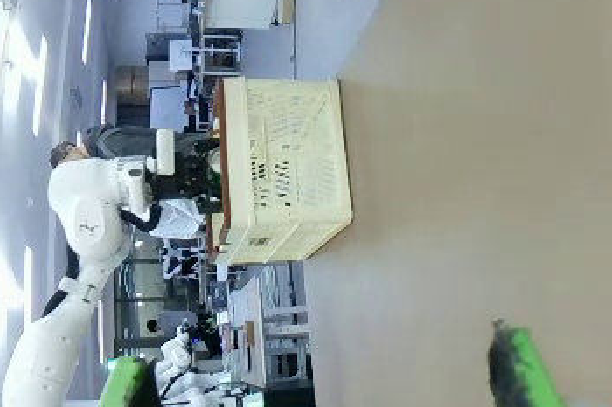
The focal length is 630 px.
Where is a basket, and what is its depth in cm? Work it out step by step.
Position in the image: (284, 126)
Endpoints: (228, 170), (347, 172)
Apparent size = √((347 - 228)² + (172 - 170)²) = 119 px
Actual size ≈ 19.5 cm
Distance from the camera = focal length · actual size / apparent size = 630 · 19.5 / 119 = 103.2 cm
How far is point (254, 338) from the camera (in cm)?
338.1
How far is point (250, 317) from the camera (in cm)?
350.7
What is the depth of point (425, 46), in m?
0.736
